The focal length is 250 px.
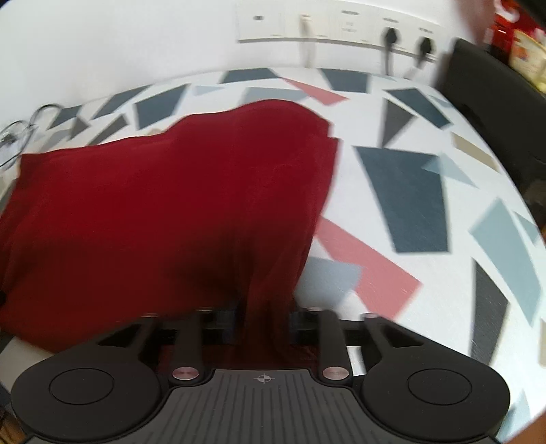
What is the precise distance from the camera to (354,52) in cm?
38.5

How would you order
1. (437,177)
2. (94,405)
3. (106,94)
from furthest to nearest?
(106,94) → (437,177) → (94,405)

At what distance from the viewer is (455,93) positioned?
1.110 ft

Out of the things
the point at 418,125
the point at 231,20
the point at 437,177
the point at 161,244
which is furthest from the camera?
the point at 231,20

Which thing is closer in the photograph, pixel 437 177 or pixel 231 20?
pixel 437 177

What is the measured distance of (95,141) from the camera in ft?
1.088

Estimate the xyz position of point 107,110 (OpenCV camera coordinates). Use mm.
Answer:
(-305, -254, 395)

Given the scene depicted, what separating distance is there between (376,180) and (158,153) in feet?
0.677

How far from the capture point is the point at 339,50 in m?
0.386

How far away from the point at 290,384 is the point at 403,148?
1.008ft

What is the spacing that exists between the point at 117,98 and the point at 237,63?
26.8cm

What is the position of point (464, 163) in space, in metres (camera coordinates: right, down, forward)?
(0.274, -0.101, 0.251)

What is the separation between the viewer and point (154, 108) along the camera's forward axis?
362mm

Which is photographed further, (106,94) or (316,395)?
(106,94)

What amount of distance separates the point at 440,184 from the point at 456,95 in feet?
1.031

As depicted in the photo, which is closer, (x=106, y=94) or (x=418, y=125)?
(x=418, y=125)

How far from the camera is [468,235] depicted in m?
0.192

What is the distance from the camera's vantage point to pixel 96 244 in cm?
15.2

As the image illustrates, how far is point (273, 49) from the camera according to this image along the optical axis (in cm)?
39.8

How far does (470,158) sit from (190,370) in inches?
15.66

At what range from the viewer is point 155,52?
15.40 inches

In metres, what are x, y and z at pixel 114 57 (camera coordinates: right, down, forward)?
(-0.320, -0.393, 0.383)

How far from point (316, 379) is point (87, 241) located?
0.565 feet
